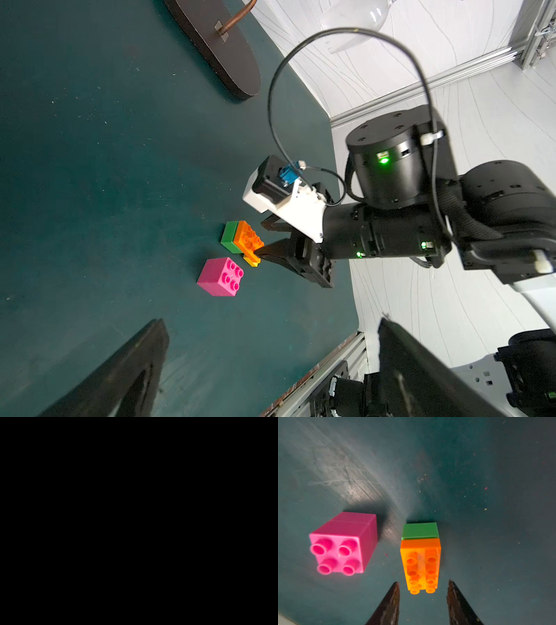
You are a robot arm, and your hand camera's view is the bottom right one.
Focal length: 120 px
(1) Should the TCP slide left or right to align with the tall pink block at 343,542?
Solution: left
(2) Could you estimate how far the orange brick at 421,564 is from the fingertips of the gripper? Give it in centimetres.
Solution: about 1.9 centimeters
(3) Before grasping, in my camera's picture, do I need to go up or down to point straight at the tall pink block at 343,542?
Solution: up
(4) how far forward must the claw go to be level with the green brick at 420,531
Give it in centimetres.
Solution: about 3.3 centimeters
(5) Which way should you move, and how far in each direction, so you point directly at the green brick at 420,531? Give it in centimetres.
Solution: right: 0.1 centimeters / up: 3.1 centimeters
